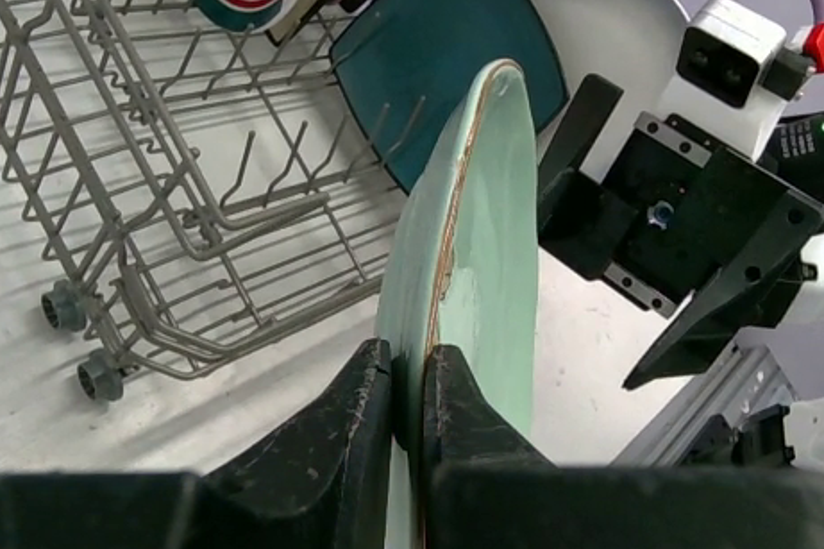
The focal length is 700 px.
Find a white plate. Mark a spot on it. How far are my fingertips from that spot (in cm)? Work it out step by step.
Where the fingertips would meet: at (413, 357), depth ≈ 14.9 cm
White plate: at (617, 25), depth ≈ 56.3 cm
Ahead = object depth − fingertip depth = 56.3 − 14.9 = 41.4 cm
Right of the fingertips ≈ 14.9 cm
Down from the fingertips ≈ -22.0 cm
Straight-line distance = √(ahead² + right² + down²) = √(41.4² + 14.9² + (-22.0)²) = 49.2 cm
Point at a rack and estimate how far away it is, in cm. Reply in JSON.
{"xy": [251, 154], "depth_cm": 60.7}
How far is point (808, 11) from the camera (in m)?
0.826
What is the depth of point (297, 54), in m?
0.683
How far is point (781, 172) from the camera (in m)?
0.386
